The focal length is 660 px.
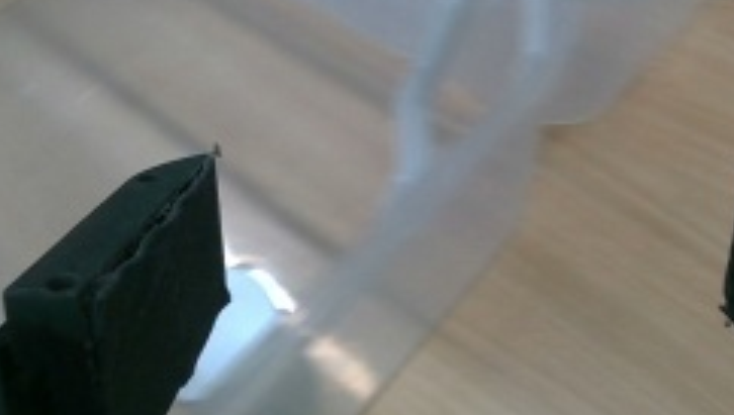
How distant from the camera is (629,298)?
24.4cm

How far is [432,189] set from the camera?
16.4 centimetres

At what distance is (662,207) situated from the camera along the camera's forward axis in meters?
0.264

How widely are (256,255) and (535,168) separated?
0.403 ft

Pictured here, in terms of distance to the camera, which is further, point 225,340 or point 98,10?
point 98,10

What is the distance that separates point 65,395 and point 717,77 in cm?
31.4

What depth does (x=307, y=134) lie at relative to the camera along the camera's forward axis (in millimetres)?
306

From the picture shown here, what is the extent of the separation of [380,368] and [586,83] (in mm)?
157

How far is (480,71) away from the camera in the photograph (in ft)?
1.039

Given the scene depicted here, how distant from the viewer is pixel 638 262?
252mm

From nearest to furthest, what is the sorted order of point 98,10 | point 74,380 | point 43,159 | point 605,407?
1. point 74,380
2. point 605,407
3. point 43,159
4. point 98,10

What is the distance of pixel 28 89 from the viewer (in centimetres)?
34.1

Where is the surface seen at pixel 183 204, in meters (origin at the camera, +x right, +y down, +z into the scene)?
(-0.023, -0.001, 0.086)

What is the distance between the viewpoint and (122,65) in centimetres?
34.4

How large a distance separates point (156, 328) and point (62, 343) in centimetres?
1.4

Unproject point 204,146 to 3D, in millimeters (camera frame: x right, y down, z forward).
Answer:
(-74, -28, 308)

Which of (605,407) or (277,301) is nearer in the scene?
(605,407)

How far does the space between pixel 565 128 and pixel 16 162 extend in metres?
0.252

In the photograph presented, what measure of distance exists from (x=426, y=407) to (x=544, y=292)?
6.2cm

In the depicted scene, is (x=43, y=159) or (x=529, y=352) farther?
(x=43, y=159)

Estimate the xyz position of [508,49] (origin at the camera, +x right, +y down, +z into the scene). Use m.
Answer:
(0.072, -0.080, 0.324)

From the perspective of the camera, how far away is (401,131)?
11.62 inches

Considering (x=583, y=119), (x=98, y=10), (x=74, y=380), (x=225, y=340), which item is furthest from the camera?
(x=98, y=10)
